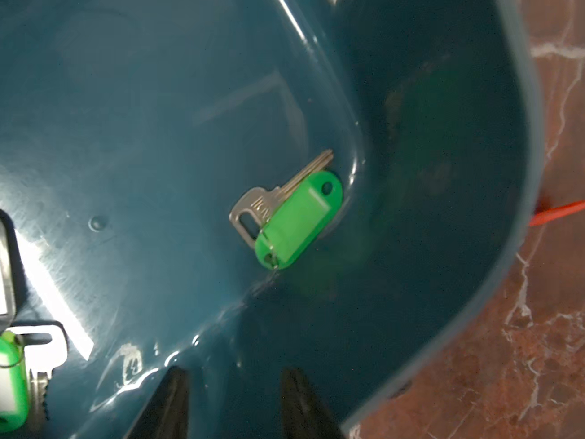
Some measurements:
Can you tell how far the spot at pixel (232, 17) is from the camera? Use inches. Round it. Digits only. 4
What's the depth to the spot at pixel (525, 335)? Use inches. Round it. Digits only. 9
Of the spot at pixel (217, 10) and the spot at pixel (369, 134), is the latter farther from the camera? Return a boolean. true
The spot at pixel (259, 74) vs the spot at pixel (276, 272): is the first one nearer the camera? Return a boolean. true
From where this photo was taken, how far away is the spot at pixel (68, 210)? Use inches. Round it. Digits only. 4
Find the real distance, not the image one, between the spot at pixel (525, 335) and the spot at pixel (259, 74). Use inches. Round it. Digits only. 9
